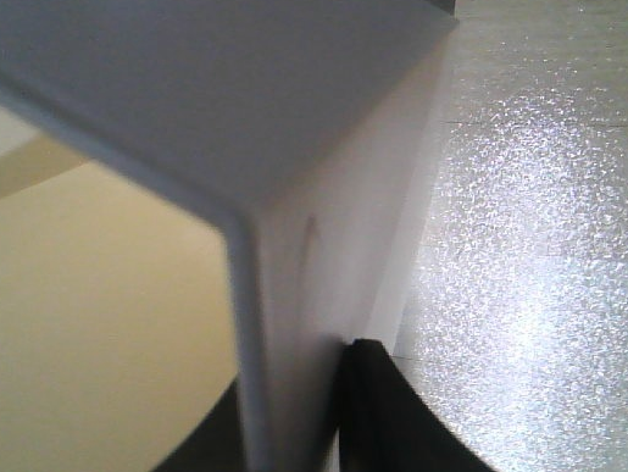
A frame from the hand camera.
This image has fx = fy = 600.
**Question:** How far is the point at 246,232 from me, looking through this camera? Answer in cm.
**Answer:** 5.4 cm

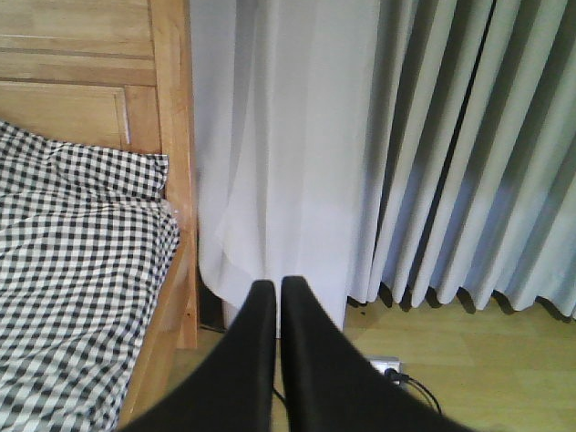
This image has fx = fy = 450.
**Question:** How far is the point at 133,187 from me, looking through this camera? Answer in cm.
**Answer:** 94.8 cm

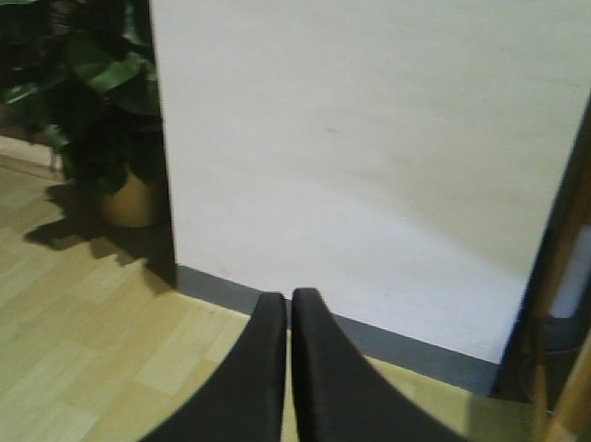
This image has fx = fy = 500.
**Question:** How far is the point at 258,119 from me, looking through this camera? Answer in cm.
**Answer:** 114.6 cm

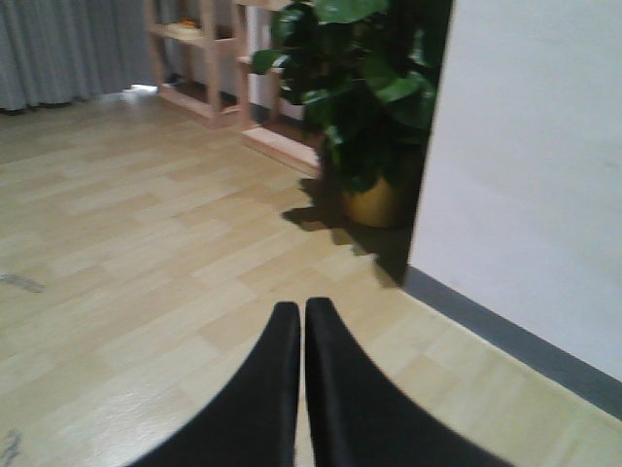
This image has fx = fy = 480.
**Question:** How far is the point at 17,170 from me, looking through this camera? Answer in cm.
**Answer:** 230.1 cm

